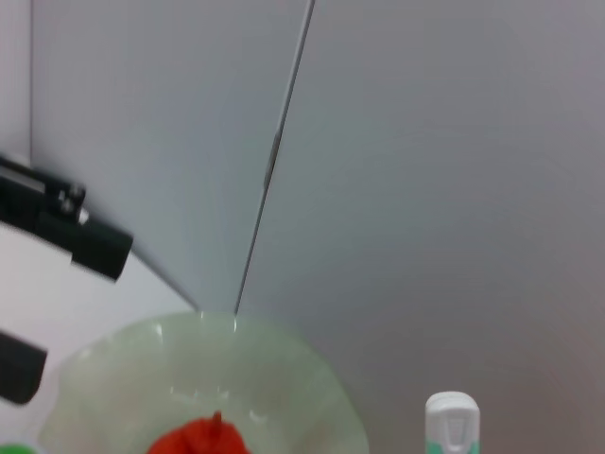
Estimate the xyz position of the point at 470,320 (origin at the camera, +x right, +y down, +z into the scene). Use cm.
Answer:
(10.3, 5.9, 36.8)

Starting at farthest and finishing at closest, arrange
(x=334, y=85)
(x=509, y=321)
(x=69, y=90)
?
(x=69, y=90)
(x=334, y=85)
(x=509, y=321)

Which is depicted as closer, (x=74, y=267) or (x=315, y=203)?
(x=315, y=203)

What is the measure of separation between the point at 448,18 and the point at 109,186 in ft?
1.403

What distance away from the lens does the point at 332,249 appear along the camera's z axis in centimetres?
43.0

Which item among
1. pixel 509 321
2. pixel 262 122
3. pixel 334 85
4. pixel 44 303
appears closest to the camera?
pixel 509 321

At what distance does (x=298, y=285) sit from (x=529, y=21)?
25.7 centimetres

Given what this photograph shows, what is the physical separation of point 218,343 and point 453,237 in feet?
0.730

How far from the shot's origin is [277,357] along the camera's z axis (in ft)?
1.553

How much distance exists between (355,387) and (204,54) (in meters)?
0.294

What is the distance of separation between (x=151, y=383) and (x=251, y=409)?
0.083 m

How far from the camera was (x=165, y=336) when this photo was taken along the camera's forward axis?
463mm

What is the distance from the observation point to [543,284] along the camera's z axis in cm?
33.1

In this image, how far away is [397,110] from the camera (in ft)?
1.190

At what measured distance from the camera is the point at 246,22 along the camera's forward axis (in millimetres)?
431

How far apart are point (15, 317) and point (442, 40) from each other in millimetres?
416

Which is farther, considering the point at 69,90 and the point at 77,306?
the point at 69,90

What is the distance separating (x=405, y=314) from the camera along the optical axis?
0.401 metres

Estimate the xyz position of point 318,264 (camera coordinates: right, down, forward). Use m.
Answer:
(0.007, 0.028, 0.444)

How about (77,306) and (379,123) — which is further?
(77,306)

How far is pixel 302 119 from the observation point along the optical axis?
41.7cm

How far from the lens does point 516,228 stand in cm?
33.2

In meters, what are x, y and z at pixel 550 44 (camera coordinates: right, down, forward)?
(0.124, -0.094, 0.296)
